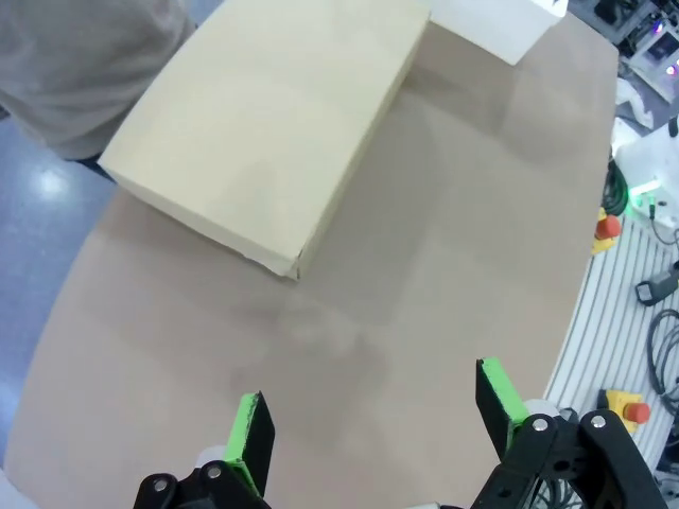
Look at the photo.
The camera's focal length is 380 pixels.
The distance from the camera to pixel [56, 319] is 39.2cm.
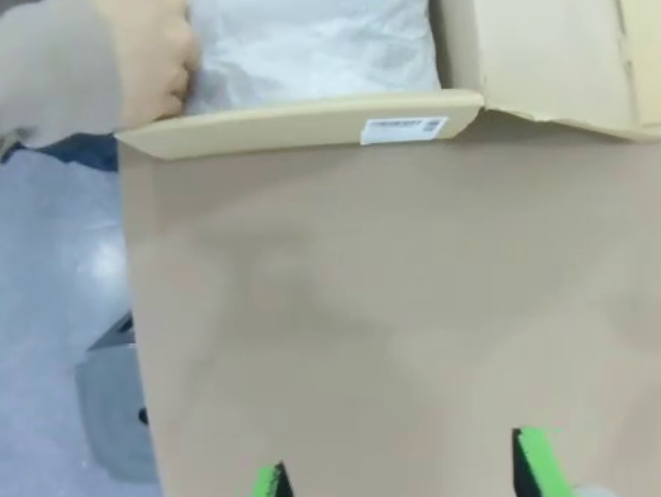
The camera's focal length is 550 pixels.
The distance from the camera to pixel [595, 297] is 42.4cm.
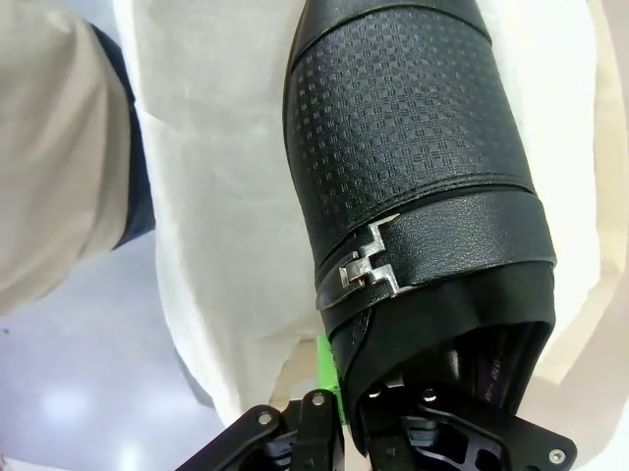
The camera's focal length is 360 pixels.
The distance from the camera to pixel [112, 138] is 32.4cm.
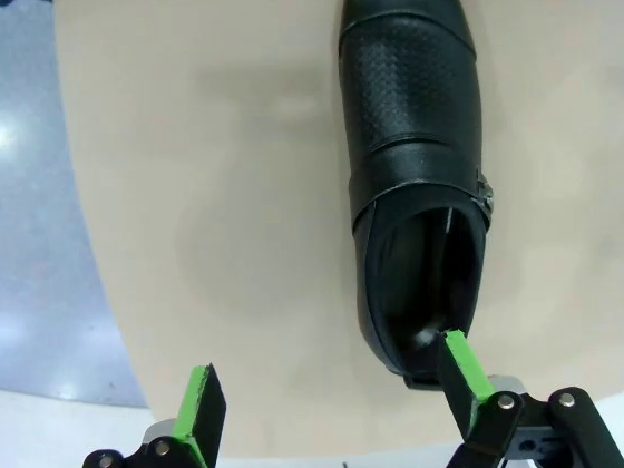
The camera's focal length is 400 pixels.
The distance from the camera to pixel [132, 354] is 33.8cm.
